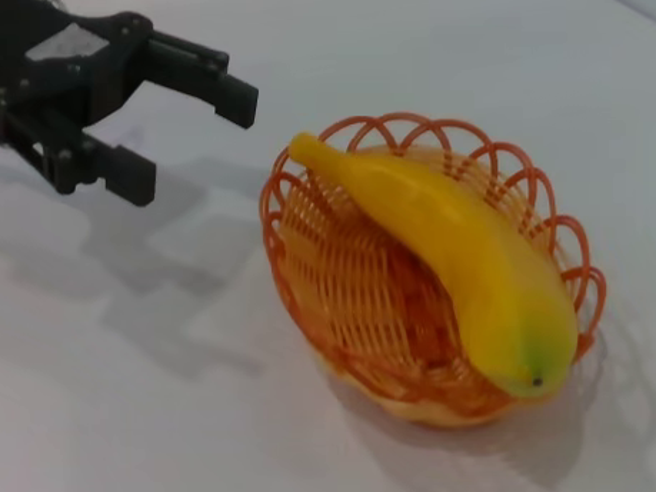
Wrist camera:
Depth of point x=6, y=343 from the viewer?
Its depth is about 368 millimetres.
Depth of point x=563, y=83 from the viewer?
Its depth is about 521 millimetres.
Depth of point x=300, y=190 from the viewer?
Its depth is about 388 millimetres.
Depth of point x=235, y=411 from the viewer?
Its depth is about 331 millimetres.
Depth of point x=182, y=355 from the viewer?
Its depth is about 357 millimetres.
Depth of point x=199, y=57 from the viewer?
Its depth is about 376 millimetres.
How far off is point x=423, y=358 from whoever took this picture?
337 millimetres.
